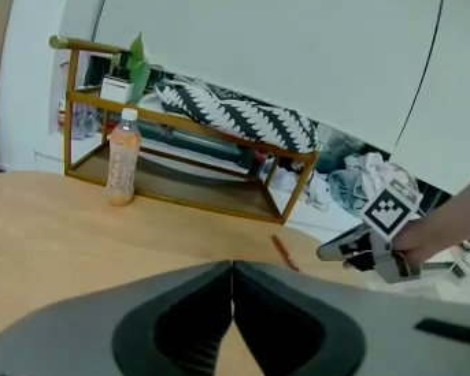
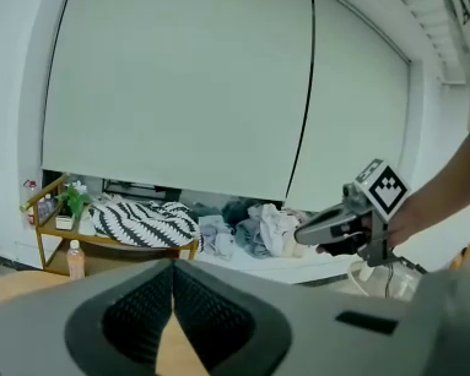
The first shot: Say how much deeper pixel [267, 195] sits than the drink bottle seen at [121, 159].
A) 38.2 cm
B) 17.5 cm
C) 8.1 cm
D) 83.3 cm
A) 38.2 cm
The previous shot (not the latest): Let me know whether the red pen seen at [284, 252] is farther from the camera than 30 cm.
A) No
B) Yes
B) Yes
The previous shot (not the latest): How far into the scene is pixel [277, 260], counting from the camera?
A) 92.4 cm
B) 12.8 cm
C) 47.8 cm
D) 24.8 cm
C) 47.8 cm
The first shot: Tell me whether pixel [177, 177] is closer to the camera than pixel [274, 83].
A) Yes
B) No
A) Yes
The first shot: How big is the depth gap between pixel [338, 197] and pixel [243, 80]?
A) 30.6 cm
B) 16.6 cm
A) 30.6 cm
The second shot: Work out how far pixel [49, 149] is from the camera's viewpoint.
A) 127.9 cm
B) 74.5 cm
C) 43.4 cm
B) 74.5 cm
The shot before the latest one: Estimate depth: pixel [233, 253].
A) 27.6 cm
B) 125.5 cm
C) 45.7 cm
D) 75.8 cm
C) 45.7 cm
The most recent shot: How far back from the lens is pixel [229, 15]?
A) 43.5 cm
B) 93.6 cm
B) 93.6 cm
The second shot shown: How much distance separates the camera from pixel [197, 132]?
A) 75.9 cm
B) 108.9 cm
B) 108.9 cm
